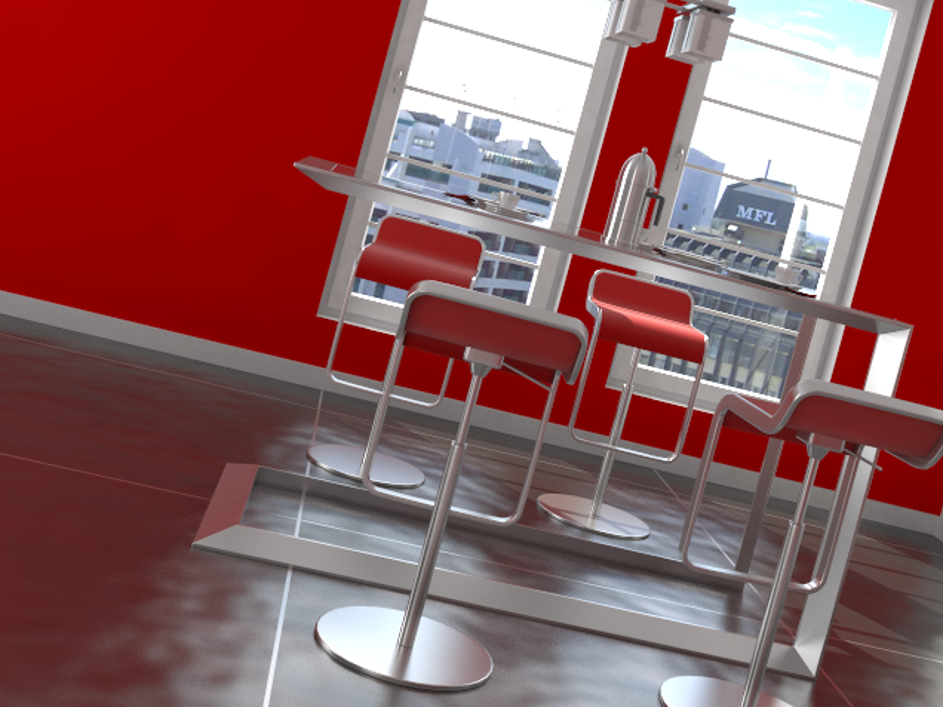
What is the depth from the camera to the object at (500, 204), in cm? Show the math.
Edge pixels: (469, 202), (531, 211)
Real size across the view ~ 19.2 cm
Apparent size = sqrt((531 - 469)**2 + (211 - 202)**2) = 63 px
Focal length ~ 1310 px
Depth = focal length * real size / apparent size = 1310 * 19.2 / 63 = 399.2 cm
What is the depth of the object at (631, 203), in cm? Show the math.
Edge pixels: (646, 147), (620, 246)
Real size across the view ~ 29.8 cm
Apparent size = sqrt((646 - 620)**2 + (246 - 147)**2) = 102 px
Depth = focal length * real size / apparent size = 1310 * 29.8 / 102 = 382.7 cm
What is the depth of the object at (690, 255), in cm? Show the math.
Edge pixels: (659, 250), (722, 265)
Real size across the view ~ 20.4 cm
Apparent size = sqrt((722 - 659)**2 + (265 - 250)**2) = 65 px
Depth = focal length * real size / apparent size = 1310 * 20.4 / 65 = 411.1 cm
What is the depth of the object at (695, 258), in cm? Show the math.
Edge pixels: (657, 251), (724, 267)
Real size across the view ~ 20.3 cm
Apparent size = sqrt((724 - 657)**2 + (267 - 251)**2) = 69 px
Depth = focal length * real size / apparent size = 1310 * 20.3 / 69 = 385.4 cm
